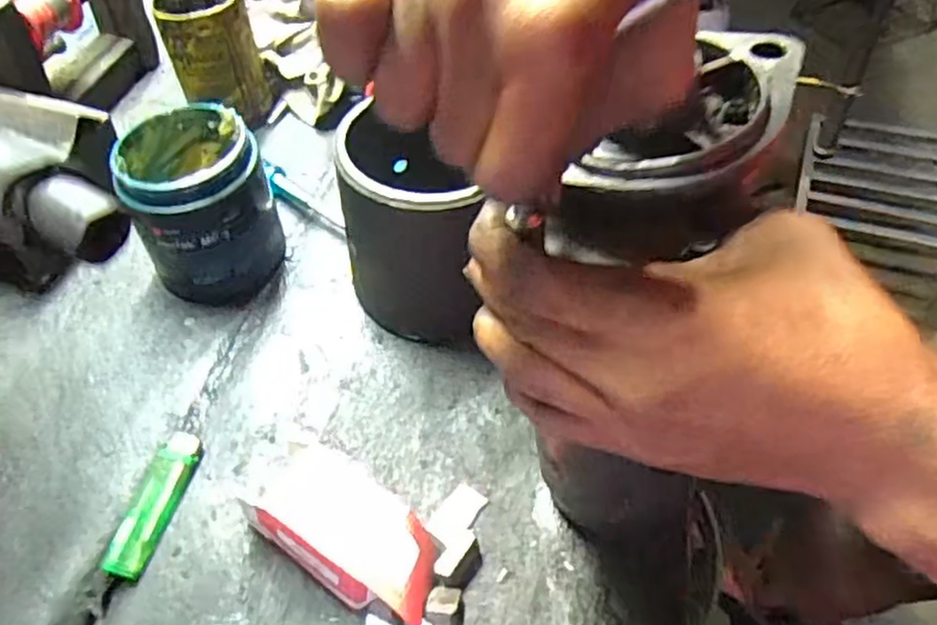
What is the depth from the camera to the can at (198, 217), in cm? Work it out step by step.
Opposite edges: (164, 111), (229, 306)
True size across the view ≈ 14.0 cm
Size in the image = √((229 − 164)² + (306 − 111)²) = 206 px
Focal length ≈ 700 px
Distance from the camera = focal length × true size ÷ size in the image = 700 × 14.0 ÷ 206 = 47.6 cm
